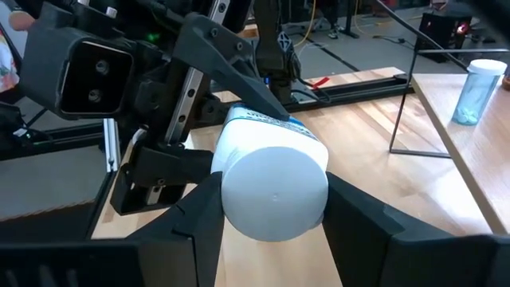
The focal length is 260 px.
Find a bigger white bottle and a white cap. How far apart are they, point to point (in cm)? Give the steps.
Bigger white bottle: pixel (269, 159), depth ≈ 8.8 cm
White cap: pixel (275, 179), depth ≈ 9.0 cm
Offset across the image ≈ 0.8 cm
Depth offset = 9.0 − 8.8 = 0.2 cm
Total distance = √(offset across the image² + depth offset²) = √(0.8² + 0.2²) = 0.8 cm
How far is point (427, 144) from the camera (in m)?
0.49
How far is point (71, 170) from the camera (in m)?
2.01
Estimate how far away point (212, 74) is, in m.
0.15
